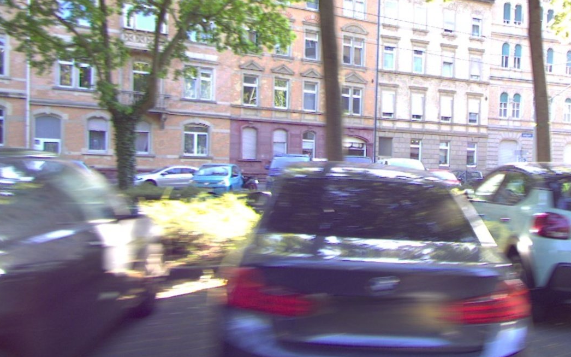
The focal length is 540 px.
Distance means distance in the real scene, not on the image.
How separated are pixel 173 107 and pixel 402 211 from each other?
110 feet

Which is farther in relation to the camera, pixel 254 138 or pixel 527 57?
pixel 254 138

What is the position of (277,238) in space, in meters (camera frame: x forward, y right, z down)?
(2.77, -0.04, 0.29)

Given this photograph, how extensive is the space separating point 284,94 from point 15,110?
53.6 ft

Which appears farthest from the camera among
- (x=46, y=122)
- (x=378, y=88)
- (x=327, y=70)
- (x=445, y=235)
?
(x=378, y=88)

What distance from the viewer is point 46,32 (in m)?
21.7

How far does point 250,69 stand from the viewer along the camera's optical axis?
37512mm

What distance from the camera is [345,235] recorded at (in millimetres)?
2880

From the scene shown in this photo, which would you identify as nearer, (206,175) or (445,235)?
(445,235)

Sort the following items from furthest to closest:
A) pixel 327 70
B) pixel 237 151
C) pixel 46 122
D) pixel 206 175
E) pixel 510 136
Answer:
1. pixel 510 136
2. pixel 237 151
3. pixel 46 122
4. pixel 206 175
5. pixel 327 70

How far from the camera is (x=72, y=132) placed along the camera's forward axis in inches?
1306

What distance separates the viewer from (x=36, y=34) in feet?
64.7

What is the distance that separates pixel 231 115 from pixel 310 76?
6.73 metres

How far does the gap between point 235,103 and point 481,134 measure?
858 inches

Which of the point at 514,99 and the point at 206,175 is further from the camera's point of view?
the point at 514,99

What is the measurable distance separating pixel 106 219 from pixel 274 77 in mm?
37585

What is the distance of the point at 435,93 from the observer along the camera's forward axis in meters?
43.4

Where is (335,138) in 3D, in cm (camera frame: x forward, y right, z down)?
(815, 78, -59)

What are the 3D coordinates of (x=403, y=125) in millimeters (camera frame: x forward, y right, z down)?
(42428, 9543, -4116)

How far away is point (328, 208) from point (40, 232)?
158 cm

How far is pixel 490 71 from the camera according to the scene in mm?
45050

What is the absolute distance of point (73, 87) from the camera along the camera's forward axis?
33.1m

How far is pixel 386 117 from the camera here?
138 feet
